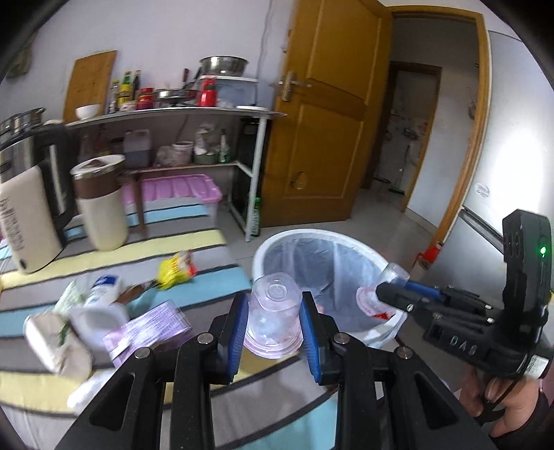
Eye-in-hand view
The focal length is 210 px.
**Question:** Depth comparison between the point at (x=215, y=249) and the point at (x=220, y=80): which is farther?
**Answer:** It would be the point at (x=220, y=80).

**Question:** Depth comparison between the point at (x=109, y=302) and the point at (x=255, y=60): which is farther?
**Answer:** It would be the point at (x=255, y=60).

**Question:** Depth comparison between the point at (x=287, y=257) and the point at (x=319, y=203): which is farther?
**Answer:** It would be the point at (x=319, y=203).

